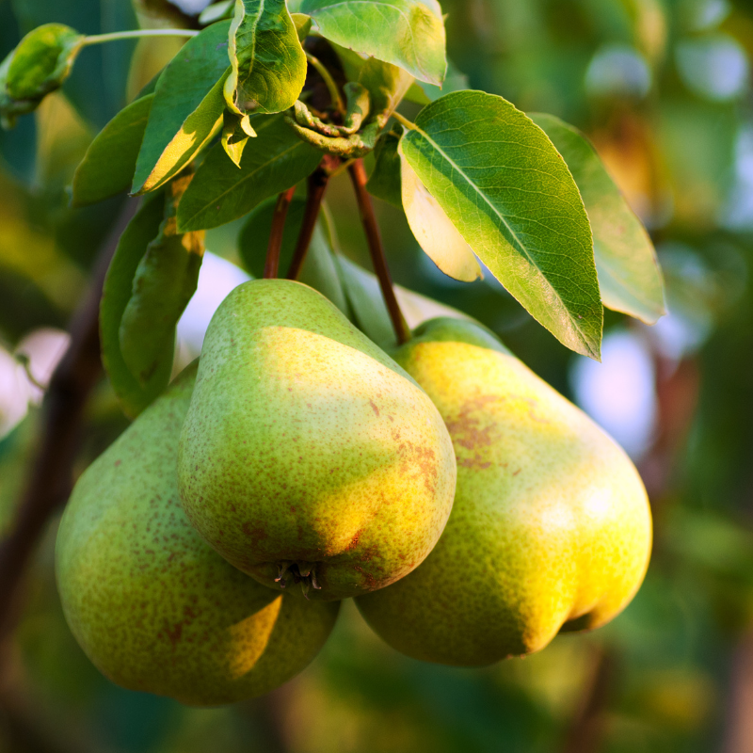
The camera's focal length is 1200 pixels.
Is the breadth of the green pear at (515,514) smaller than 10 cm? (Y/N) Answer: Y.
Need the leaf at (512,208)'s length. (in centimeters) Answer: 7.1 cm.
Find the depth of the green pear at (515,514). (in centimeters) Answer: 31.3 cm.
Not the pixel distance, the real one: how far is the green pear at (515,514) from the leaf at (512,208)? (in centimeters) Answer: 8.0 cm.
